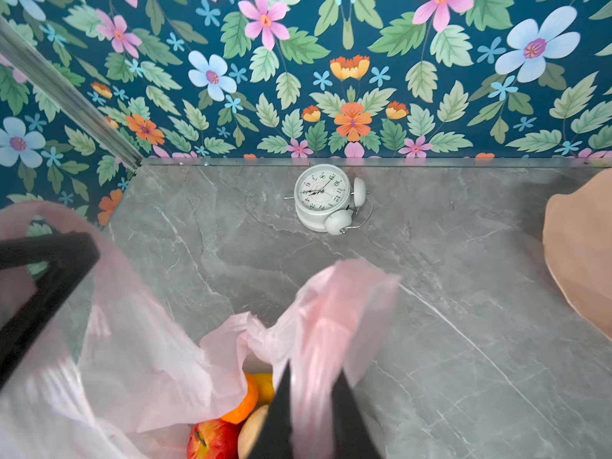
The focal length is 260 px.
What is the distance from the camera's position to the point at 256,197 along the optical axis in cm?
55.0

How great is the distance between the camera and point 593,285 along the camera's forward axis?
349 mm

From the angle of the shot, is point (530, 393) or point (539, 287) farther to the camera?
point (539, 287)

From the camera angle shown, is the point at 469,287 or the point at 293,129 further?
the point at 293,129

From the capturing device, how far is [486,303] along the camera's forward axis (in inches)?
14.70

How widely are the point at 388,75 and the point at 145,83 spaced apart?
0.46 meters

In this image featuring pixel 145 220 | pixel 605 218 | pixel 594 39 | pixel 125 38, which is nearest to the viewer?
pixel 594 39

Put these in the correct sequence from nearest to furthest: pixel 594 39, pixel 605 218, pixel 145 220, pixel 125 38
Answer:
pixel 594 39, pixel 605 218, pixel 125 38, pixel 145 220

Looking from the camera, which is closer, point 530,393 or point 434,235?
point 530,393

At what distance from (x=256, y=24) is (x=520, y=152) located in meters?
0.51

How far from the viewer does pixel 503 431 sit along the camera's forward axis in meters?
0.31

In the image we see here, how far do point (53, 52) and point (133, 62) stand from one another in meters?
0.16

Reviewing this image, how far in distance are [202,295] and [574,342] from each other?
1.828 feet

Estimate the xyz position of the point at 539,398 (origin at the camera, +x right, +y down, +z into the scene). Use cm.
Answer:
(28.8, 19.6, 31.7)

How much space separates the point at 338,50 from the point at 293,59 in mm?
73

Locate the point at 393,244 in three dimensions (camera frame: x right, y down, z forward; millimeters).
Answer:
(151, 24, 440)

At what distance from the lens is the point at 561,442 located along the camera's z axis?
0.30m

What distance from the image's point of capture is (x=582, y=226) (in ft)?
1.19

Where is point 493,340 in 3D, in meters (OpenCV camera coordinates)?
(0.258, 0.142, 0.352)

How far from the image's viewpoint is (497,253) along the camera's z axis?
400 mm

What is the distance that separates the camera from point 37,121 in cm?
52.9

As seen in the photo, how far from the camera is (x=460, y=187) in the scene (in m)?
0.46

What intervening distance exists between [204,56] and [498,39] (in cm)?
44.4
